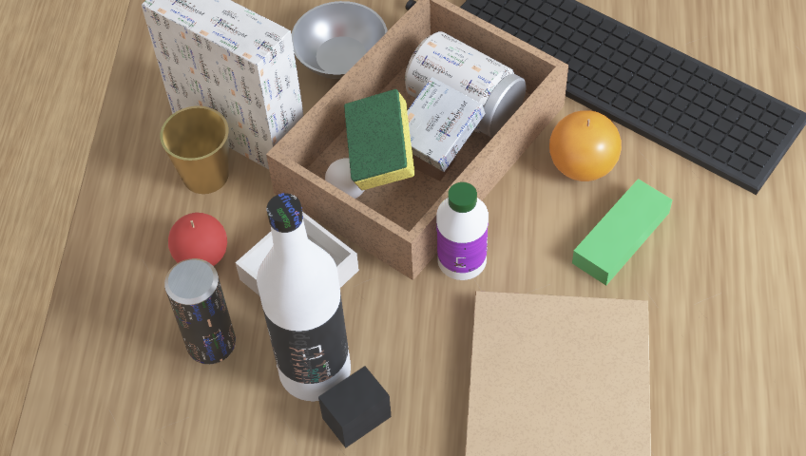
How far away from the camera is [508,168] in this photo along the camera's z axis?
1525 mm

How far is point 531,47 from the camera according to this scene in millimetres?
1529

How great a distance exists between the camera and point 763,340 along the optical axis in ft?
4.571

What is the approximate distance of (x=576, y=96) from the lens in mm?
1568

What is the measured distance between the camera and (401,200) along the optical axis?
1504 millimetres

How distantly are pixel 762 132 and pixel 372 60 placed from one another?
1.503 feet

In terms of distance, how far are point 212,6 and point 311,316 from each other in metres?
0.391

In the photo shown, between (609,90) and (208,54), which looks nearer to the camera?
(208,54)

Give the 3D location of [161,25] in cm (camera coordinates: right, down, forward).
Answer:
(-26.2, -22.0, 143.1)

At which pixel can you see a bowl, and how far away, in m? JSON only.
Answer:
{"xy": [335, 37], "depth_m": 1.642}

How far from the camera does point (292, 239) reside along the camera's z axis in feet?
3.803

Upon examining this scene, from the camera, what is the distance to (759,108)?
5.059 ft

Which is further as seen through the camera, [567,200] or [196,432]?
[567,200]

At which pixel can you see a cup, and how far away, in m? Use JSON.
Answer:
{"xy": [198, 141], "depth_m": 1.526}

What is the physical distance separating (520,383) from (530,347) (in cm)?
4.3

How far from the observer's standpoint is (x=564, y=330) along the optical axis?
1.383m

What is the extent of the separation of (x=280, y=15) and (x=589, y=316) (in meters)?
0.576

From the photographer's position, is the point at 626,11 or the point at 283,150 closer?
the point at 283,150

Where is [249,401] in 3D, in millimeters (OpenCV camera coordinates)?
(-160, 180, 1374)
